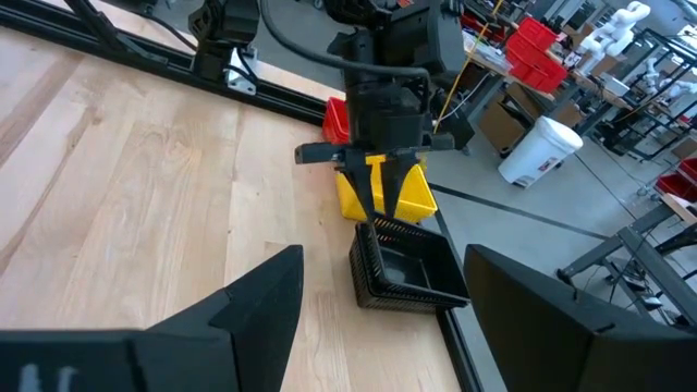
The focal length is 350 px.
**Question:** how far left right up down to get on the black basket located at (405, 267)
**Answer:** 7.1 cm right, 23.0 cm down

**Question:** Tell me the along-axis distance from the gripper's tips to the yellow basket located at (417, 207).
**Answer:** 41.1 cm

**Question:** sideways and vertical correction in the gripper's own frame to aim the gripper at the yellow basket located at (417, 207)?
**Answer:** 9.2 cm right, 15.1 cm down

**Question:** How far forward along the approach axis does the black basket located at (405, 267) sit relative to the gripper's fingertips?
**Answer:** 36.7 cm

